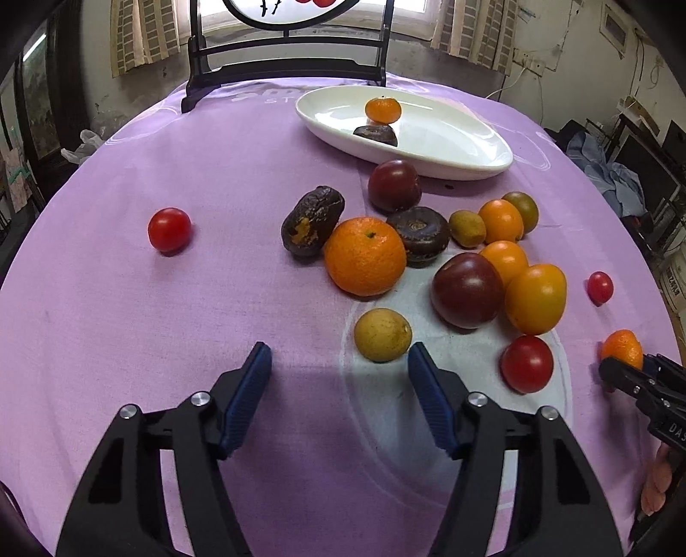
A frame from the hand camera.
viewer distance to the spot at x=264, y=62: 34.0 cm
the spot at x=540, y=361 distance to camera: 10.2 cm
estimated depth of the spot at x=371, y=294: 13.6 cm
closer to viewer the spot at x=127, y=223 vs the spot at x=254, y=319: the spot at x=254, y=319
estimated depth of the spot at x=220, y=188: 19.3 cm
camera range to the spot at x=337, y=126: 26.3 cm
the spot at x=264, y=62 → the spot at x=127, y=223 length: 39.3 cm
